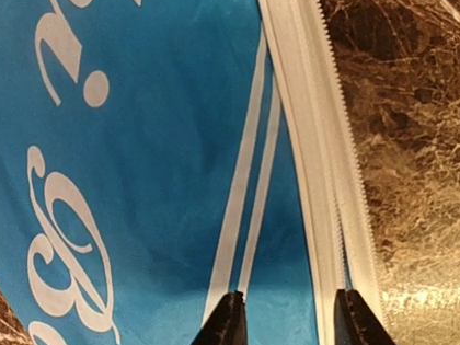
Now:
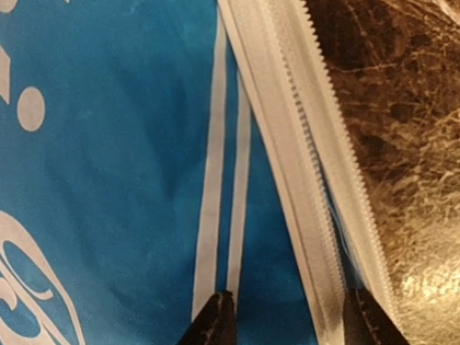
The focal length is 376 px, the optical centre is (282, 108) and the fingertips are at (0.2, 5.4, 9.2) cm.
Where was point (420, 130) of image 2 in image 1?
[436, 110]
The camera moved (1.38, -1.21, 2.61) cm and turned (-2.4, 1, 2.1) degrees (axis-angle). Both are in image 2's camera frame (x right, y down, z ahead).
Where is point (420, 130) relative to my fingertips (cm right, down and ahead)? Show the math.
Match in image 1: (436, 110)
Lens distortion: large, but it mostly cancels out here
Without the rotation = (436, 110) rotated by (2.4, -1, -2.1) degrees = (428, 89)
Parallax in y = 89 - 130 = -41 px
Pixels from centre = 89 - 108 = -19 px
Depth = (focal length * move down - pixels from centre * move ahead) / parallax = (376 * (-1.21) - (-19) * 2.61) / (-41) = (-454.96 - (-49.59)) / (-41) = -405.37 / (-41) = 9.9 cm
Right of the camera: about 3.8 cm
Down from the camera: about 0.6 cm
From the fingertips = (right, down, depth) - fingertips = (3.8, 0.6, 9.9) - (0.2, 5.4, 9.2) = (3.6, -4.8, 0.7) cm
Between the fingers? no
